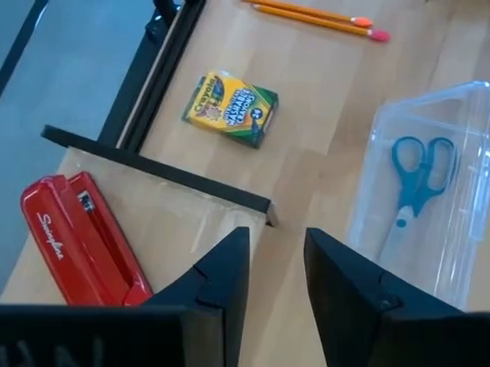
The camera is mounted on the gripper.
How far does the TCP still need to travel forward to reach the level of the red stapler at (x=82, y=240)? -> 0.108 metres
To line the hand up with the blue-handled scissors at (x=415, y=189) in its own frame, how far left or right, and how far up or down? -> Right by 0.193 metres, then down by 0.084 metres
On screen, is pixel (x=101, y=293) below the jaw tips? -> Yes
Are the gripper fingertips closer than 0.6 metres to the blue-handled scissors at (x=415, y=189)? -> Yes
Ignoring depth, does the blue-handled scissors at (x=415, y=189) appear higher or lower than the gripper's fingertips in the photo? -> Higher
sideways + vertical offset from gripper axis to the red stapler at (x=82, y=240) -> Left by 0.127 metres, then down by 0.059 metres
